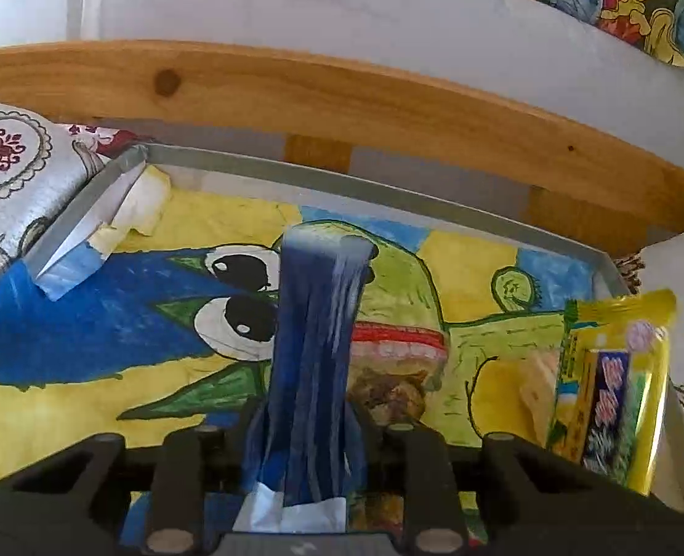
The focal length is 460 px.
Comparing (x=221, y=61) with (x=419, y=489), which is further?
(x=221, y=61)

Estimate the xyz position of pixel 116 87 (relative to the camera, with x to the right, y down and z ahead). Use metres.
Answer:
(-0.151, -0.132, 0.264)

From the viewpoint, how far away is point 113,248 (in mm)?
243

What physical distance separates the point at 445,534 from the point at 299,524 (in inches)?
2.82

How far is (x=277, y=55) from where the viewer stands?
26.6 centimetres

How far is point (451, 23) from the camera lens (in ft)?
1.024

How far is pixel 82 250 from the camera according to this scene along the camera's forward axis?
224mm

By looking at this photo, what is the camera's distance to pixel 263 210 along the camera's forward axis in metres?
0.298

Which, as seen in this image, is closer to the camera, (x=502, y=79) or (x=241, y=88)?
(x=241, y=88)

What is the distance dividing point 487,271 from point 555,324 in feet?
0.195

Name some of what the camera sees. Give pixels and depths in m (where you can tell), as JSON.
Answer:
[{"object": "blue stick packet", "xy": [314, 357]}, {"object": "yellow wrapped bar", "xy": [610, 394]}, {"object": "tray", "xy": [364, 191], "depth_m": 0.306}]

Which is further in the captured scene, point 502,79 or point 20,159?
point 502,79

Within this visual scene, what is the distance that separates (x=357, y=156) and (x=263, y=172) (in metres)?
0.065

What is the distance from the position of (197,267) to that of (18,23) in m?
0.298

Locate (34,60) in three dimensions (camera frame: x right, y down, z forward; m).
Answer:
(-0.215, -0.160, 0.244)

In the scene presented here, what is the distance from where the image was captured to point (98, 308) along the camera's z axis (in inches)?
8.36

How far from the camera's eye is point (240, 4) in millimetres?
298

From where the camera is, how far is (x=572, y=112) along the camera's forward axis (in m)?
0.348
